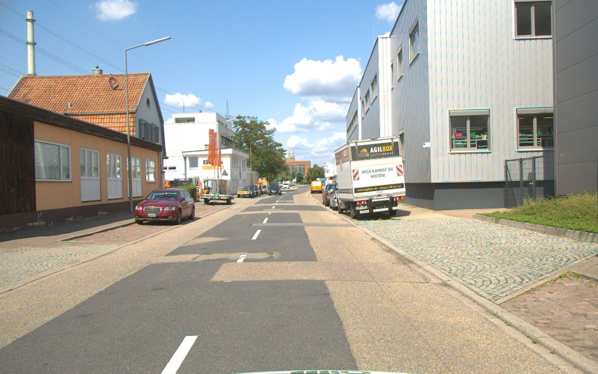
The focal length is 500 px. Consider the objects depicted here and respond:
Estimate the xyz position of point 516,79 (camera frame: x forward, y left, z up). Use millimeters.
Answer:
(22798, -9652, 4499)

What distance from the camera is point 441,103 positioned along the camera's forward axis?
75.1 ft

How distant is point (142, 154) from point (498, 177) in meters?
19.9

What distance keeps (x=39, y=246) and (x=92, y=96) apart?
28822mm

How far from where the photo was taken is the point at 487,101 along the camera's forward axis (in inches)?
900

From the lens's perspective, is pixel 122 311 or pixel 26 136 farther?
pixel 26 136

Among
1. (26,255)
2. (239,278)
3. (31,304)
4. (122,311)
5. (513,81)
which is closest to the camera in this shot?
(122,311)

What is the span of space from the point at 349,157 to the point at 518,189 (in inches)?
288

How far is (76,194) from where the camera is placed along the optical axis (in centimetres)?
2045

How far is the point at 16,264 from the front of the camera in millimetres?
10889

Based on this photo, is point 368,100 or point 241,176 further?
point 241,176

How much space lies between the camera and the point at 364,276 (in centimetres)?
845

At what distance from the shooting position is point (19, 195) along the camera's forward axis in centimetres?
1612

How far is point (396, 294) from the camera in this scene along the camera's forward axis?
283 inches

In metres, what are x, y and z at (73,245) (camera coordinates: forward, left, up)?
(14.03, 6.43, -1.62)

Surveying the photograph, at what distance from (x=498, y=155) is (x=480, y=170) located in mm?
1037

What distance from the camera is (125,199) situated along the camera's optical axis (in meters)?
26.7

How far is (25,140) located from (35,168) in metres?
1.05

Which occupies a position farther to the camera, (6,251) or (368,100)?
(368,100)

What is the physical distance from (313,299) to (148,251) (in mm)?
7159

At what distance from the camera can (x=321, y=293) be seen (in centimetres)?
693

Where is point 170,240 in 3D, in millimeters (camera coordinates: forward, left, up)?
(15113, 4015, -1609)

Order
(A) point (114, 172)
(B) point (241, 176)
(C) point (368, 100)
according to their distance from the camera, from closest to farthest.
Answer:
(A) point (114, 172) → (C) point (368, 100) → (B) point (241, 176)
